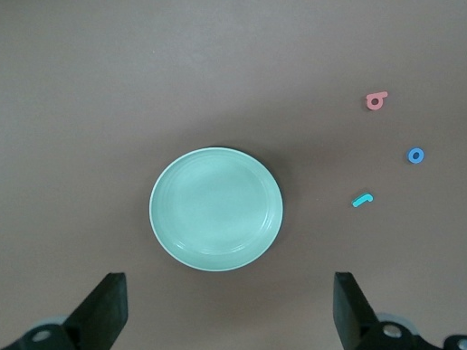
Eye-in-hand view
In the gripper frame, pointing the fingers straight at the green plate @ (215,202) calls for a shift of 0.048 m to the left and 0.054 m down.
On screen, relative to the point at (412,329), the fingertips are higher.
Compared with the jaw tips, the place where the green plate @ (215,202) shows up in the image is higher.
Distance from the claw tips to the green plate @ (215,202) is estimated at 0.378 m.
